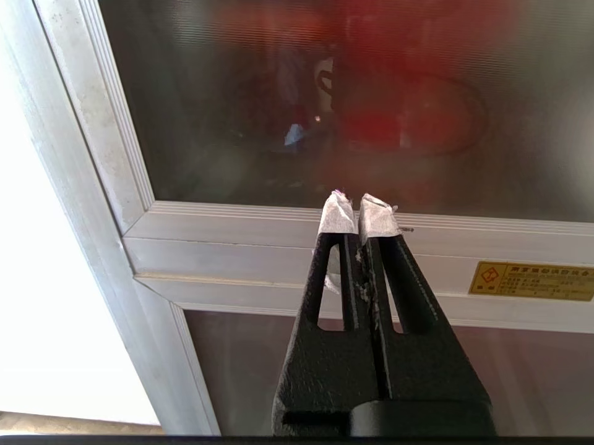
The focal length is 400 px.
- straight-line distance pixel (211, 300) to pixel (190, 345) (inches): 2.7
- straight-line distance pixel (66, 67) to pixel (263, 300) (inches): 8.1
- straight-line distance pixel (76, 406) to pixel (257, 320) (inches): 34.3
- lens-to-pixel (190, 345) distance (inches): 14.8
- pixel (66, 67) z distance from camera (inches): 9.3
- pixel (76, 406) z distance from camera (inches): 38.3
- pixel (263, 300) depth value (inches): 12.9
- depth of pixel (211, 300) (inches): 13.2
